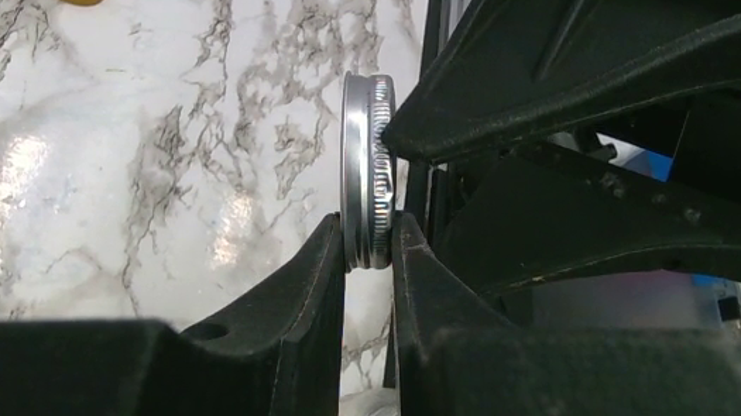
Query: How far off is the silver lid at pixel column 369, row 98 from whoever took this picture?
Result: 13.2 cm
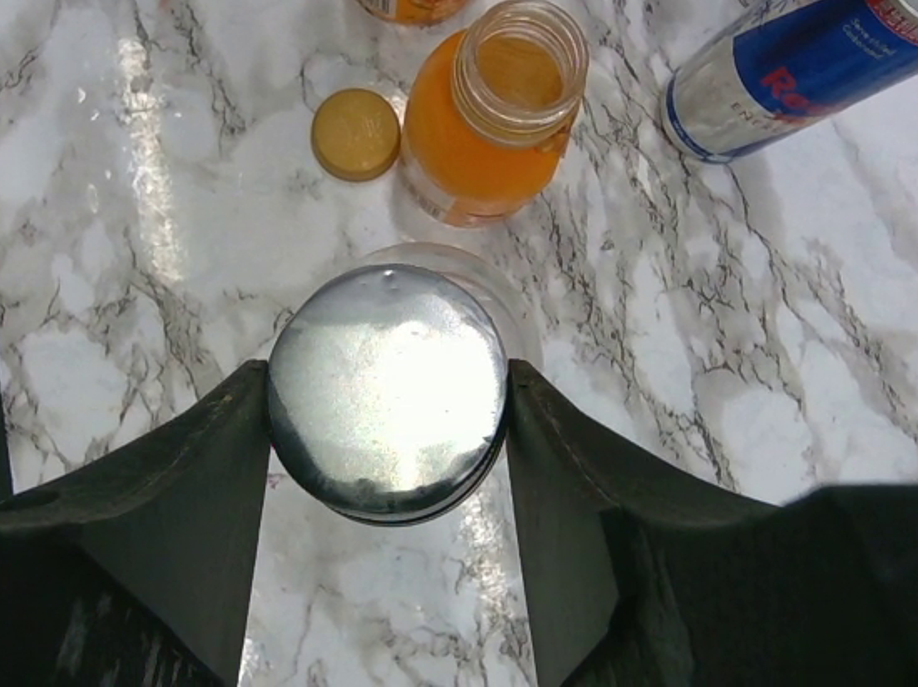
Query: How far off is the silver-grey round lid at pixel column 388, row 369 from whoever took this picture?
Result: 13.2 cm
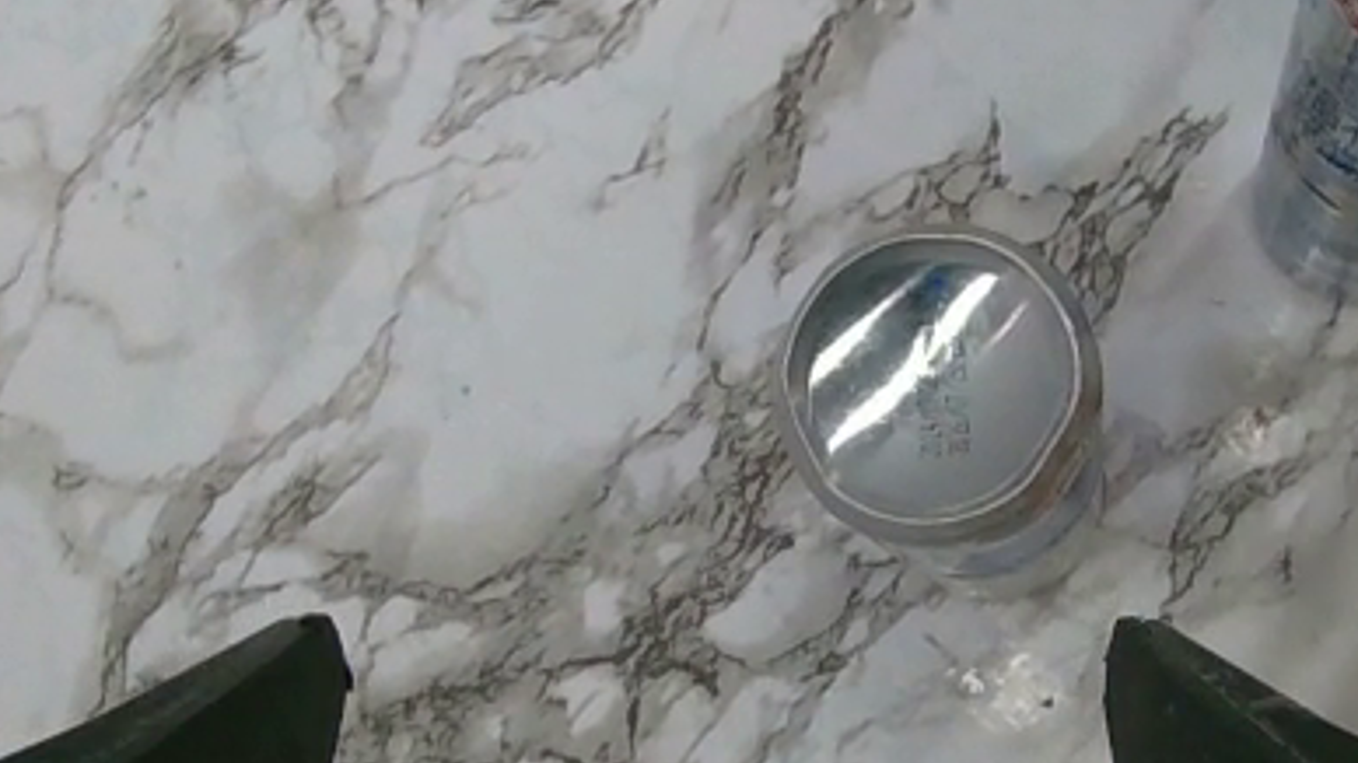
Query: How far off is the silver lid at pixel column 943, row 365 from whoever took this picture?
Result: 21.2 cm
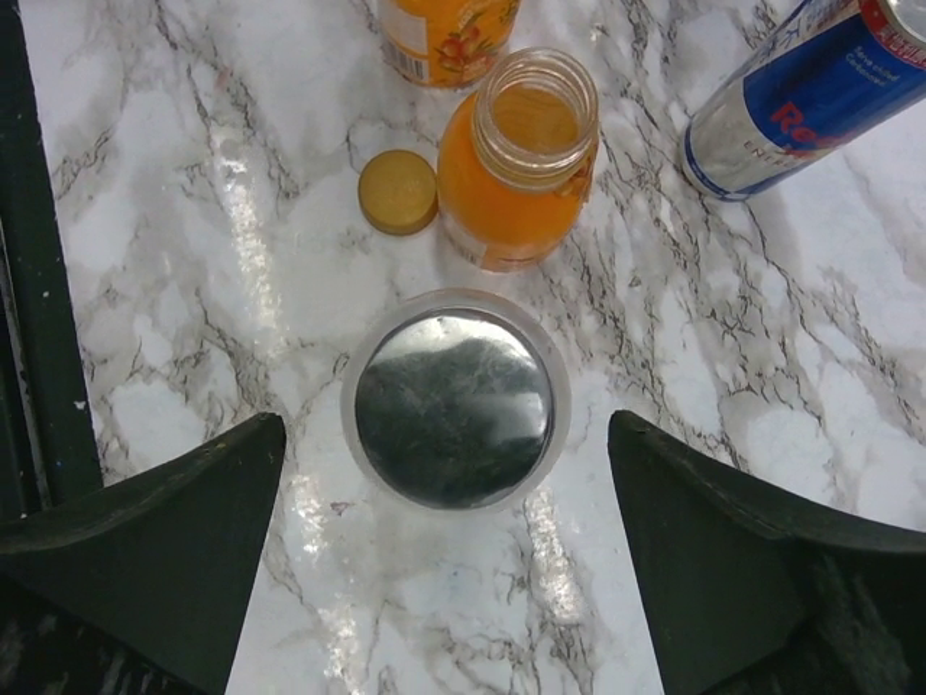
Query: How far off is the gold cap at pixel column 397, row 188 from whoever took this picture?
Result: 27.2 cm
